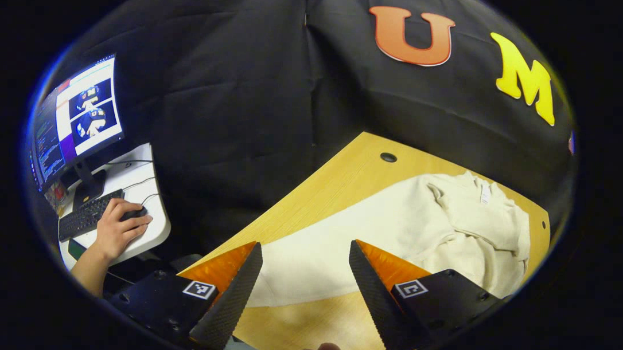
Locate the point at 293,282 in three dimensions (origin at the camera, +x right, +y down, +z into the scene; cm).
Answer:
(-2.5, 17.4, 21.8)

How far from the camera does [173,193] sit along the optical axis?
25.81 inches

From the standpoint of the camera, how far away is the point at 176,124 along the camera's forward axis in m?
0.513

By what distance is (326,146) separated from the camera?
0.850m

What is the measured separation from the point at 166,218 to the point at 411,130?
0.766 metres

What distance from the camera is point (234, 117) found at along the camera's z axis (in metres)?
0.617

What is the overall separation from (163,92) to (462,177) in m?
1.026

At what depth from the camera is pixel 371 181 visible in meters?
0.431

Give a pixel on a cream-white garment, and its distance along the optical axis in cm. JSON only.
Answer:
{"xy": [402, 229], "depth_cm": 28.7}

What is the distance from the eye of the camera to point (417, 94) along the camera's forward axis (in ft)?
1.587

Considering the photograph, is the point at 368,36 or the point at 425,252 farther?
the point at 368,36

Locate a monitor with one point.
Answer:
(78, 117)

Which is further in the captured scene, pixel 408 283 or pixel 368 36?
pixel 368 36

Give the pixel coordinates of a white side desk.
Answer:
[135, 189]

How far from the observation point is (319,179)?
17.06 inches

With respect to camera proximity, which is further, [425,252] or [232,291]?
[425,252]

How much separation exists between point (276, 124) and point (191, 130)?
0.345 meters

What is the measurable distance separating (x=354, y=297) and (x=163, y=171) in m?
0.808

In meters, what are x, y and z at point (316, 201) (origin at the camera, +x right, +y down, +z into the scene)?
(0.011, 0.061, 0.371)

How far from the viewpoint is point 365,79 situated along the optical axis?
563mm

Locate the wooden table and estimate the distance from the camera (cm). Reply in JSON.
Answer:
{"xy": [339, 183], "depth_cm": 42.3}
